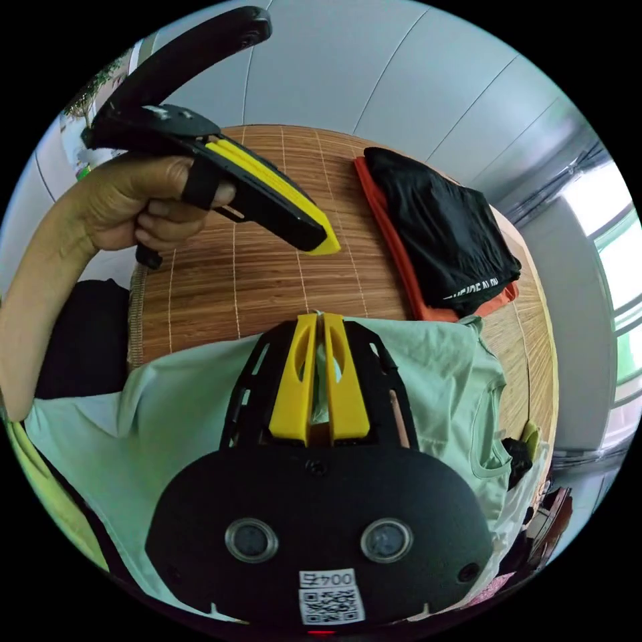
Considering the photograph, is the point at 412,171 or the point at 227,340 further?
the point at 412,171

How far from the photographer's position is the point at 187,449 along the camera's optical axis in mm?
135

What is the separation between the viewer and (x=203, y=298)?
0.552ft

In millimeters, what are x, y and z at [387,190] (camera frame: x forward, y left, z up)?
(237, -102, 216)

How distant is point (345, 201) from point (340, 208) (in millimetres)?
23

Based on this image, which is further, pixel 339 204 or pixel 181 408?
pixel 339 204

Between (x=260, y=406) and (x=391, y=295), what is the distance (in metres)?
0.215

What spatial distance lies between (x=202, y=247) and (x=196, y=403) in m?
0.169

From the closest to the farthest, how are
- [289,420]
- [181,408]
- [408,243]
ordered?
[289,420], [181,408], [408,243]

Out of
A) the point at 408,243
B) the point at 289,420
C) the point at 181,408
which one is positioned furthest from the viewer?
the point at 408,243

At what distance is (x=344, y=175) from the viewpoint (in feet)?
0.885

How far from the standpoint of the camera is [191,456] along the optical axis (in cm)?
13.4

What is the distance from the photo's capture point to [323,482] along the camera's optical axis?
0.136 ft

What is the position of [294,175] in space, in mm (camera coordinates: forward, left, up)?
(241, 46, 246)

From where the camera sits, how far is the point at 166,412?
136 millimetres

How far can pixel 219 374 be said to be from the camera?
0.157 meters

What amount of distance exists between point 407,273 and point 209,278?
24.6 cm

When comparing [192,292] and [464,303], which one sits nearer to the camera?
[192,292]

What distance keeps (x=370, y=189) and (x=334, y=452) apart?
344mm

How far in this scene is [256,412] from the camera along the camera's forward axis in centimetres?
6.5

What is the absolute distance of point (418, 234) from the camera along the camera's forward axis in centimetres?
23.4

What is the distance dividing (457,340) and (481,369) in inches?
4.65

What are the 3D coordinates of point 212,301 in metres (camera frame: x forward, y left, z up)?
(0.171, 0.112, 0.027)
